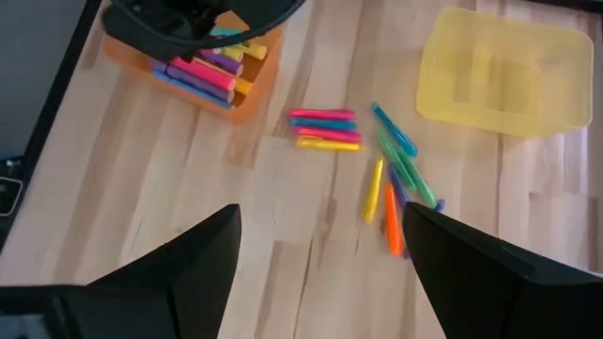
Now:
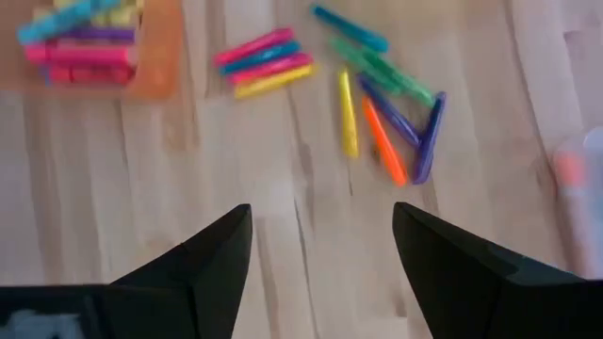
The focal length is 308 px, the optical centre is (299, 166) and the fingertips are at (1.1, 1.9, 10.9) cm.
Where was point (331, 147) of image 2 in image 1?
[353, 208]
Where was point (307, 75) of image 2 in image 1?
[353, 151]
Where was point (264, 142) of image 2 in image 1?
[304, 185]
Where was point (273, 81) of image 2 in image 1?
[328, 144]
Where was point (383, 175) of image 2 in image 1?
[384, 244]
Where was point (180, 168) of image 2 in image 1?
[230, 179]
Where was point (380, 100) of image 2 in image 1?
[399, 189]
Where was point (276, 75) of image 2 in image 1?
[331, 141]
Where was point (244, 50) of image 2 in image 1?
[315, 114]
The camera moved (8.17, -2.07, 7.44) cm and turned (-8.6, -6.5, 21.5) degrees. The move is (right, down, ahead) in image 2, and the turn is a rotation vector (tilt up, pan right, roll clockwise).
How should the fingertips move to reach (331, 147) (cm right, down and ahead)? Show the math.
In image 1: (353, 208)
Lens distortion: small
Without the rotation = (353, 208) rotated by (8.6, 6.5, -21.5) degrees = (392, 133)
Shift in x = 392 - 331 = 61 px
Pixels from centre = 392 - 299 = 93 px
Depth = (focal length × move right - pixels from centre × move ahead) / shift = (308 × 8.17 - 93 × 7.44) / 61 = (2516.36 - 691.92) / 61 = 1824.44 / 61 = 29.9 cm
Right of the camera = (x - centre x) × depth / focal length = (331 - 299) × 29.9 / 308 = 3.1 cm
Down from the camera = (y - centre y) × depth / focal length = (147 - 166) × 29.9 / 308 = -1.8 cm
From the fingertips = (right, down, depth) - fingertips = (3.1, -1.8, 29.9) - (1.1, 1.9, 10.9) = (2.0, -3.7, 19.0) cm
Would closing now pinch that exact spot? no
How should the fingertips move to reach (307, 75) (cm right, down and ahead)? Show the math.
In image 1: (353, 151)
Lens distortion: small
Without the rotation = (353, 151) rotated by (8.6, 6.5, -21.5) degrees = (372, 77)
Shift in x = 372 - 307 = 65 px
Pixels from centre = 372 - 299 = 73 px
Depth = (focal length × move right - pixels from centre × move ahead) / shift = (308 × 8.17 - 73 × 7.44) / 65 = (2516.36 - 543.12) / 65 = 1973.24 / 65 = 30.4 cm
Right of the camera = (x - centre x) × depth / focal length = (307 - 299) × 30.4 / 308 = 0.8 cm
Down from the camera = (y - centre y) × depth / focal length = (75 - 166) × 30.4 / 308 = -9.0 cm
From the fingertips = (right, down, depth) - fingertips = (0.8, -9.0, 30.4) - (1.1, 1.9, 10.9) = (-0.3, -10.9, 19.5) cm
Would closing now pinch that exact spot? no
